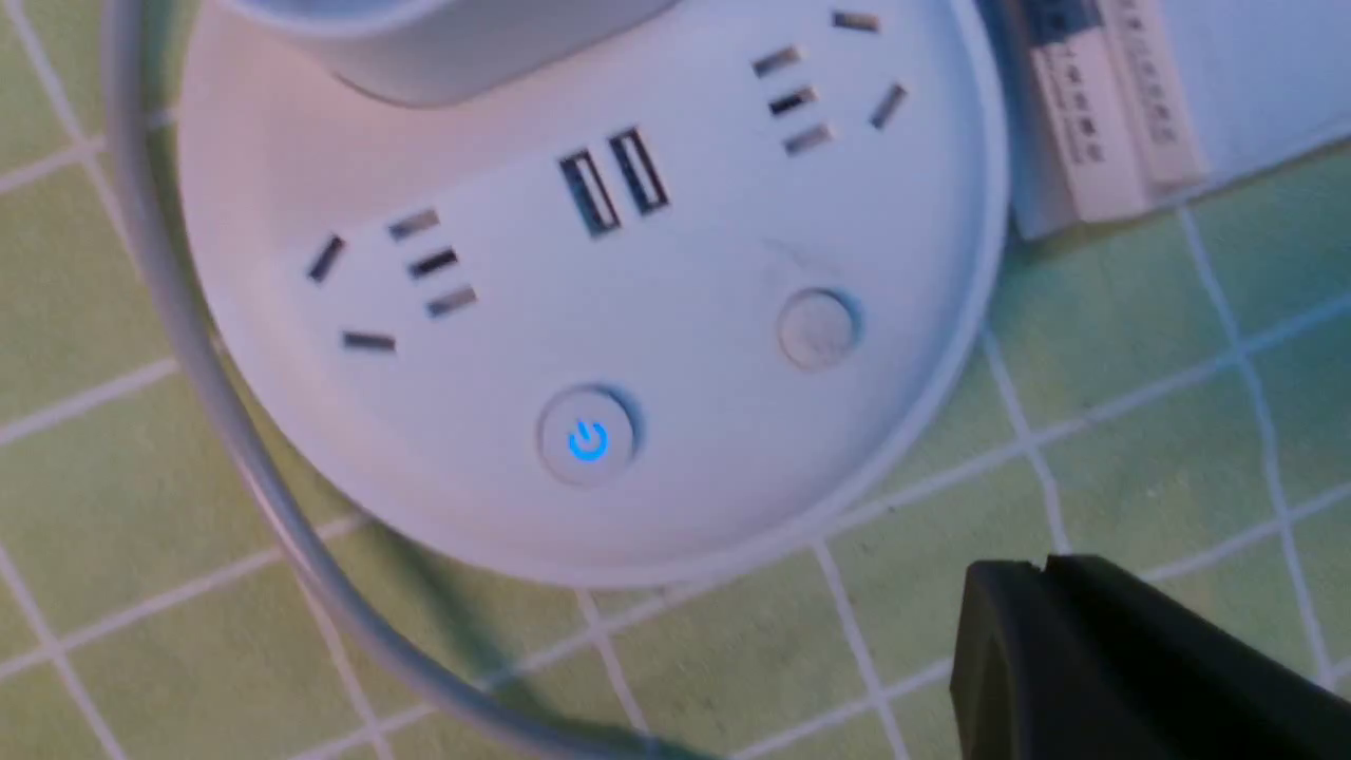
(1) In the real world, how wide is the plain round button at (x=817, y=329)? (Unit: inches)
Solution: approx. 0.5 inches
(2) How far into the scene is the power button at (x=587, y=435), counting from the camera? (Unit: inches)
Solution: approx. 6.1 inches
